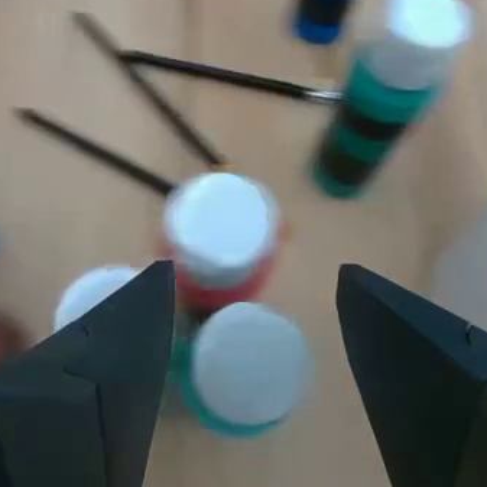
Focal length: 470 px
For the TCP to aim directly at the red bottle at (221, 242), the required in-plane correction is 10 mm left and 12 mm up.
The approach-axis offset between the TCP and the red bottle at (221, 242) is 12 mm.
